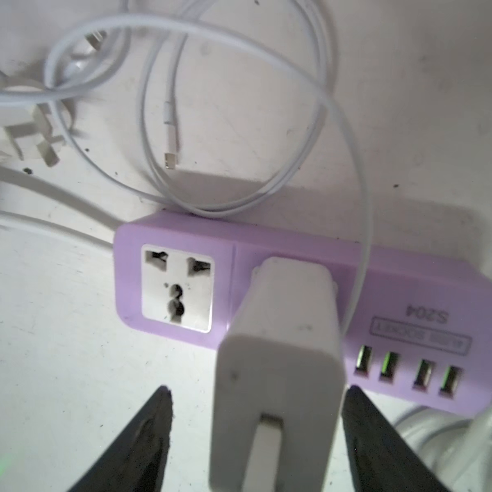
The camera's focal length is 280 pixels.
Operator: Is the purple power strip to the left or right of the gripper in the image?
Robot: right
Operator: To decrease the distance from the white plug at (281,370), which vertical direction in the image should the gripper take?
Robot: up
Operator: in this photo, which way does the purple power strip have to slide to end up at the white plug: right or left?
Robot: left
